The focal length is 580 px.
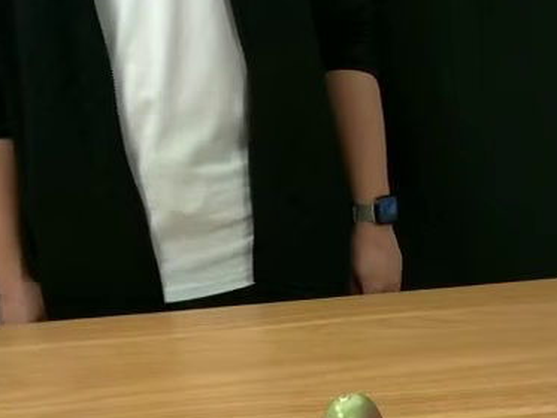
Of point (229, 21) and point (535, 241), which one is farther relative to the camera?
point (535, 241)

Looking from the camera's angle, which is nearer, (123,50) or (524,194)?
(123,50)

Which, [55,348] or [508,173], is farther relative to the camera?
[508,173]

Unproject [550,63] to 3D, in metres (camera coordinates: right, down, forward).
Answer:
(0.333, -0.178, 0.729)

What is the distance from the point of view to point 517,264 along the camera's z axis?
784 mm

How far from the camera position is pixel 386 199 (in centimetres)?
70.0

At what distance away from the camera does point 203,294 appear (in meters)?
0.701

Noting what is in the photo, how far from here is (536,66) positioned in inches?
28.71

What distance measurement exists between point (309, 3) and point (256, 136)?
0.166 m

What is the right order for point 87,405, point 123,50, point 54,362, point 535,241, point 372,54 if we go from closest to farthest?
point 87,405 → point 54,362 → point 123,50 → point 372,54 → point 535,241

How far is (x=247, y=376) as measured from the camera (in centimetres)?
50.1

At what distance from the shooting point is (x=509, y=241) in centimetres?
77.6

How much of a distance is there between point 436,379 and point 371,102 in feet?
1.151

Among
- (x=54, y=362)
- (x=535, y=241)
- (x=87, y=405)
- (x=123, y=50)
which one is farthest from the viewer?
(x=535, y=241)

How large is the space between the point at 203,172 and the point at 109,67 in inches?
5.92

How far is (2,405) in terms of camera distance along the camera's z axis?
0.497 m

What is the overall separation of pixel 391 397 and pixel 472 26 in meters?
0.482

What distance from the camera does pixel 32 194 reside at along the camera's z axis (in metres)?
0.667

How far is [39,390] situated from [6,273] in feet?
0.774

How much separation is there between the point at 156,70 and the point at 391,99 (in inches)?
11.55

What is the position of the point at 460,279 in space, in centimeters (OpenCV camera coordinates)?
(24.8, 9.7, 78.7)

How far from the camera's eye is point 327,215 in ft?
2.231

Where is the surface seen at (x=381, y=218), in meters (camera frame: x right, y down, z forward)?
(0.123, 0.013, 0.697)
